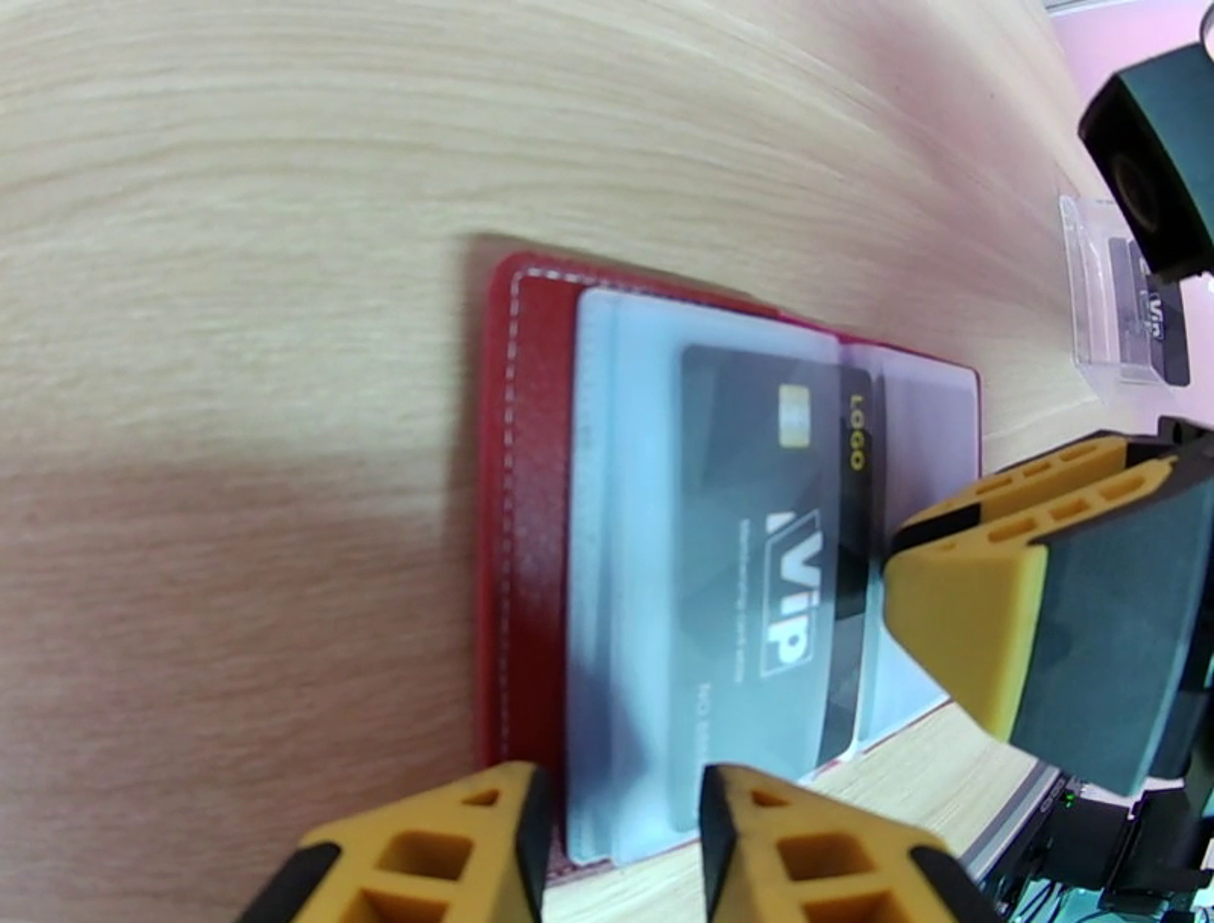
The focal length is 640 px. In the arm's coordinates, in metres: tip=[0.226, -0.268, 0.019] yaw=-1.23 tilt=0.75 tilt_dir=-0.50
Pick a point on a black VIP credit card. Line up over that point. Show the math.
Black VIP credit card: at (773, 550)
Going straight down, the gripper lands at: (609, 775)
Gap right in the image: about 0.033 m
Gap up in the image: about 0.035 m
Image right, in the arm's axes = (cos(yaw), sin(yaw)) = (cos(-1.23), sin(-1.23)) = (0.334, -0.942)
Image up, in the arm's axes = (-sin(yaw), cos(yaw)) = (0.942, 0.334)
Move = gap right * image right + gap up * image up = 0.033 * (0.334, -0.942) + 0.035 * (0.942, 0.334) = (0.044, -0.019) m
New position = tip + move = (0.226, -0.268) + (0.044, -0.019) = (0.270, -0.287) m
Length of the move = sqrt(0.044^2 + (-0.019)^2) = 0.048 m
Lined up already (within 0.02 m)? 0.048 >= 0.02, so no
